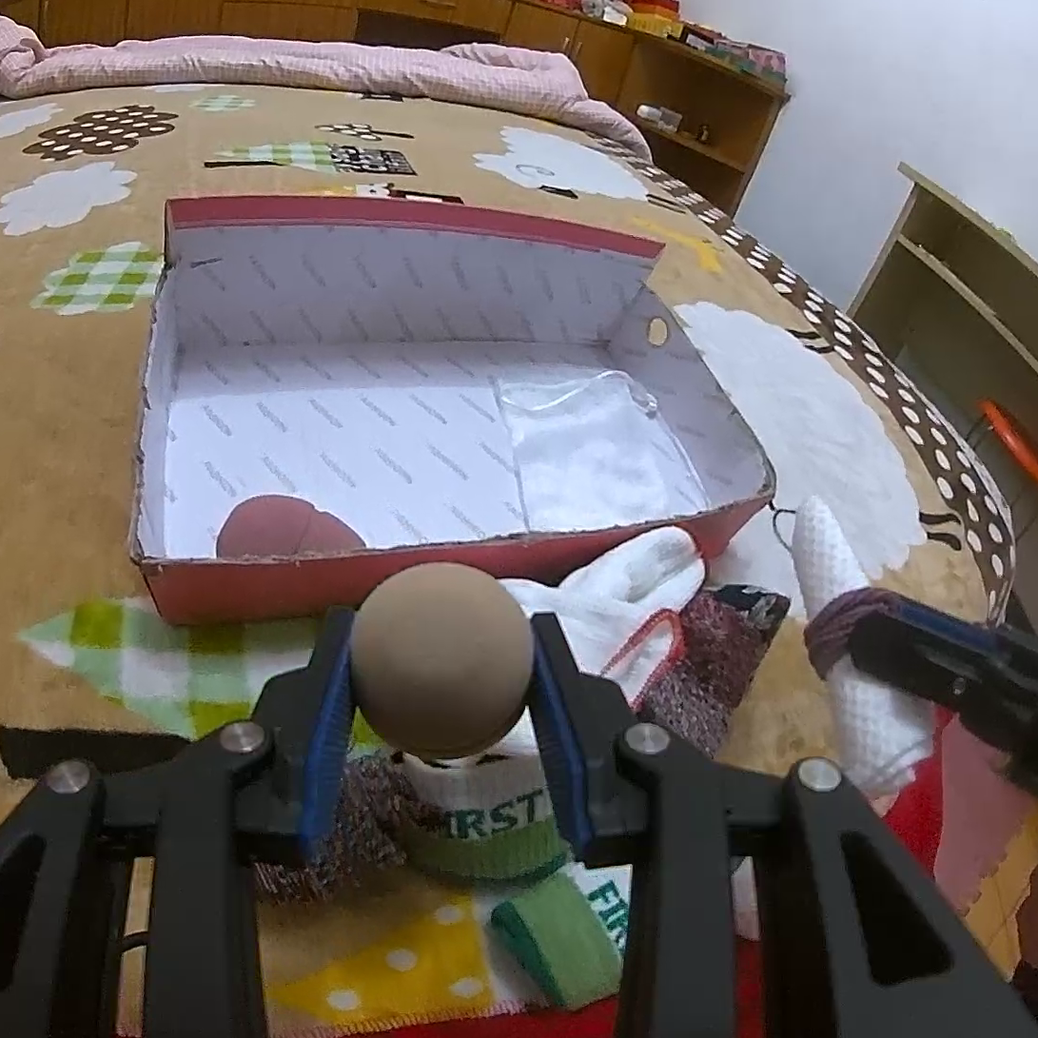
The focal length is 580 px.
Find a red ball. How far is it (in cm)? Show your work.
Position in the image: (285, 532)
Endpoints: (221, 529), (346, 525)
Size in the image = √((346 - 221)² + (529 - 525)²) = 125 px
Actual size ≈ 4.6 cm
Depth = focal length × actual size / size in the image = 580 × 4.6 / 125 = 21.3 cm
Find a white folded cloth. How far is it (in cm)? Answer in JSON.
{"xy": [599, 456], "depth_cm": 29.7}
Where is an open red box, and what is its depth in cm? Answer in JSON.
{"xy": [365, 421], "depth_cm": 28.5}
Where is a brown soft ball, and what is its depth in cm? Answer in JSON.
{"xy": [442, 660], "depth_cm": 9.5}
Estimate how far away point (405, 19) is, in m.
1.789
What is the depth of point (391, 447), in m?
0.279
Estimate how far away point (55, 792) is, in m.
0.060
